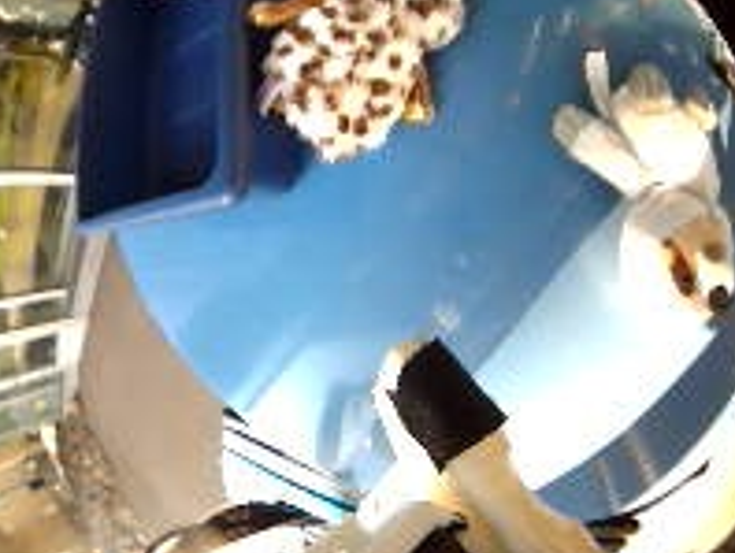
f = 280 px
### Of point (139,172) and point (79,406), which lies nearer to the camera?
Point (139,172).

### What's the distance from my viewpoint to point (328,94)?
13.1 centimeters.

### Between point (87,354) and point (499,157), what's closest to the camera?
Point (499,157).

### Compare the depth of point (46,332) and point (113,68). Which is farther?
Point (46,332).

### how far between point (87,354) and point (499,157)
342.5 centimeters.

### Say how far point (46,332) is from point (139,172).
278.2 centimeters.

